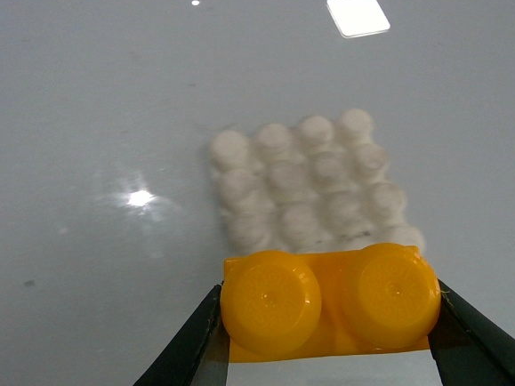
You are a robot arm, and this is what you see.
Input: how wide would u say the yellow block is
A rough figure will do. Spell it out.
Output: three centimetres
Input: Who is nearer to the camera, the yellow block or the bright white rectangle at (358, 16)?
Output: the yellow block
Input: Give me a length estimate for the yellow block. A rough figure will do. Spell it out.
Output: five centimetres
